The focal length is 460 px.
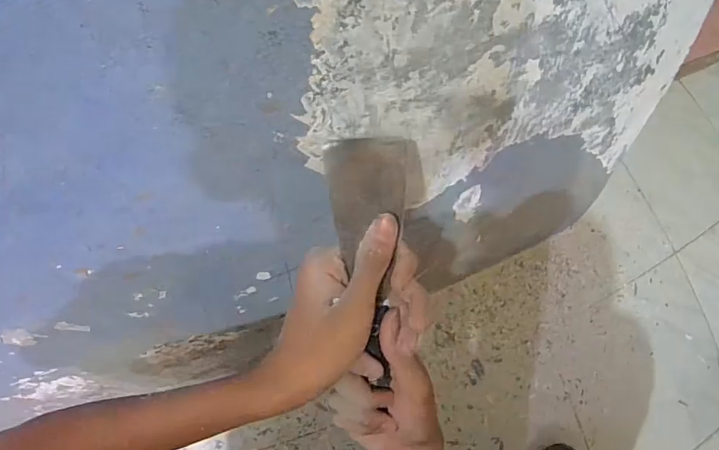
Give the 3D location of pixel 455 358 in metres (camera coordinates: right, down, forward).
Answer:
(0.146, 0.192, 0.653)

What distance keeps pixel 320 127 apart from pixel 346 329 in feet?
0.394

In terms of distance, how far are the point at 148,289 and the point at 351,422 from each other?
0.188 meters

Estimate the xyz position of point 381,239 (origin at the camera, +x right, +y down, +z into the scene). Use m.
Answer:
(0.013, 0.009, 0.275)

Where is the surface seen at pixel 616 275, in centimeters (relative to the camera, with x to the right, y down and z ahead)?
(43.2, 7.4, 67.7)

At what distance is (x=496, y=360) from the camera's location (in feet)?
2.121

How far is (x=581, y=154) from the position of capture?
44.9 centimetres

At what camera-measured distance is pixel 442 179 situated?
1.210ft

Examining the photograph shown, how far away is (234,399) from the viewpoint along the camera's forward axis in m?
0.273

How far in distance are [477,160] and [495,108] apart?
0.063 m

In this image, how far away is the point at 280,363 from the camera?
0.274 metres

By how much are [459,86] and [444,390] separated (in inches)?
19.22

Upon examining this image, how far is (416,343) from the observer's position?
0.283 meters

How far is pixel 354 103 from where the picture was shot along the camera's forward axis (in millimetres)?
244

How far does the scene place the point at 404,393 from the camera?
0.985 feet

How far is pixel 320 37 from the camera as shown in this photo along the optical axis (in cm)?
19.4

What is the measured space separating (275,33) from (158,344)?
0.390m

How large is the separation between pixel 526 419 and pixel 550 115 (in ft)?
1.509
